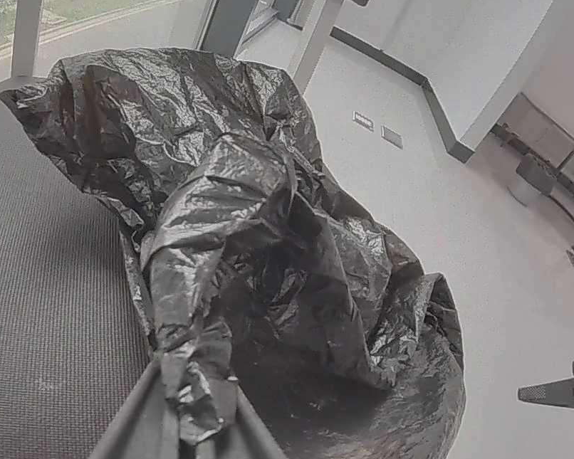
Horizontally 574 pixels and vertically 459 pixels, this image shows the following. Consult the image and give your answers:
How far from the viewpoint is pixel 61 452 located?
15.0cm

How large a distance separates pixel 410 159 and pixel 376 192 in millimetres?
450

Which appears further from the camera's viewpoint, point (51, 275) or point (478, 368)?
point (478, 368)

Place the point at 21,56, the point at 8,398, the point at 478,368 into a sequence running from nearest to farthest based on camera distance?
the point at 8,398, the point at 21,56, the point at 478,368

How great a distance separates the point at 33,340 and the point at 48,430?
0.050m

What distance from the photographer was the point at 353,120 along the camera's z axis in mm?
1718

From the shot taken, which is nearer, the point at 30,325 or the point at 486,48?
the point at 30,325

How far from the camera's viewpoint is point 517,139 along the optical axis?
8.536 ft

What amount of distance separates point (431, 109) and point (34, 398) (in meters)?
2.606

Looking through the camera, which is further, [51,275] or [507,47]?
[507,47]

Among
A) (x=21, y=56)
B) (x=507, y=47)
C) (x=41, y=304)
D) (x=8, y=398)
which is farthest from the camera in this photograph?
(x=507, y=47)

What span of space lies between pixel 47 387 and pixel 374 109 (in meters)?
2.007

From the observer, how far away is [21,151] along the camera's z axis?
9.52 inches

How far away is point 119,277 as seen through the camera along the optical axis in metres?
0.225

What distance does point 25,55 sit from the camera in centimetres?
28.8

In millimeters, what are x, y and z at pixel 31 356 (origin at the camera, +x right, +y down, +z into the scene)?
(-131, 75, 164)

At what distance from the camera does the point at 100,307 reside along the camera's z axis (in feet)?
0.675

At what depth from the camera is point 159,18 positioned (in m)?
0.874

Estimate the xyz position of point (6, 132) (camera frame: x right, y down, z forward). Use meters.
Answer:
(-0.236, -0.078, 0.245)

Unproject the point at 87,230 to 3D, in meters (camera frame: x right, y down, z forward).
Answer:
(-0.137, 0.004, 0.233)

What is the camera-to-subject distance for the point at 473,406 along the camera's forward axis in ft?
2.940

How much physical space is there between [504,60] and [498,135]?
3.544 feet

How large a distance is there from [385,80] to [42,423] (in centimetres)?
262.7
